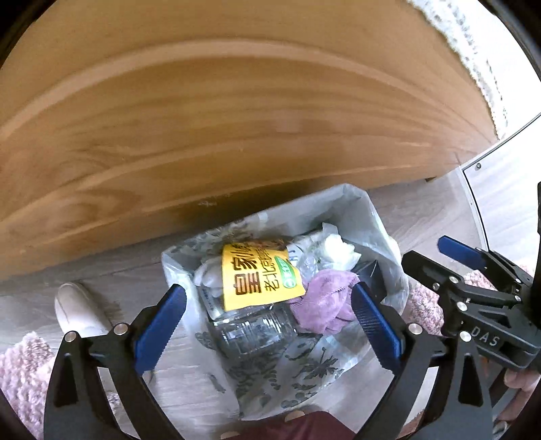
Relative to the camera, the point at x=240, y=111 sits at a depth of 0.11 meters.
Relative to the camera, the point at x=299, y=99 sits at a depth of 0.12 meters.
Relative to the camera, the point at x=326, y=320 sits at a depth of 0.20 meters.
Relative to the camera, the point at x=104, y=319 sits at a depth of 0.27 meters.
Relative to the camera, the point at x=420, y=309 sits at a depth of 0.24 meters.
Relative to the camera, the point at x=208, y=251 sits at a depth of 0.21 meters.
